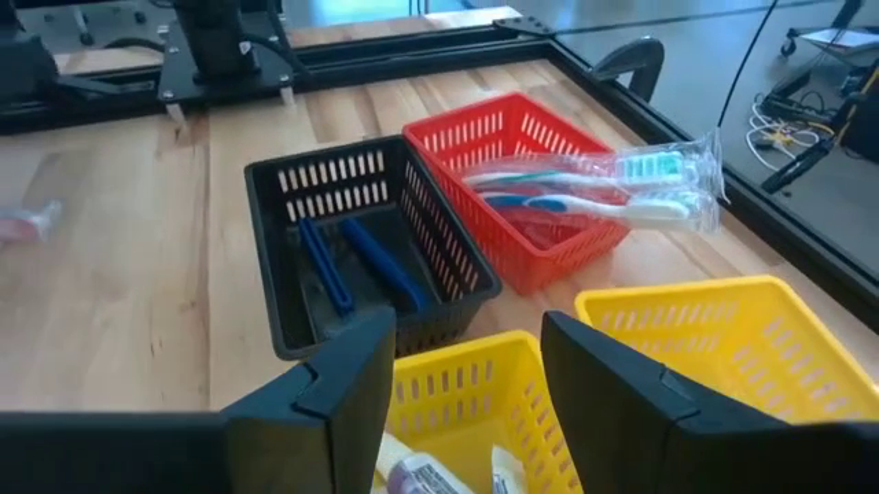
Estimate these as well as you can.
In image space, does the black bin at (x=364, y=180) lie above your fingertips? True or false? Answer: True
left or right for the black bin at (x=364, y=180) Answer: Left
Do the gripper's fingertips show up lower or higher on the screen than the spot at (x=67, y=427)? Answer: Higher
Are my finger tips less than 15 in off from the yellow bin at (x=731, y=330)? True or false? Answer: True
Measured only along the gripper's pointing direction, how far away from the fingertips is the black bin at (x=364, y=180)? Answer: 8.8 in
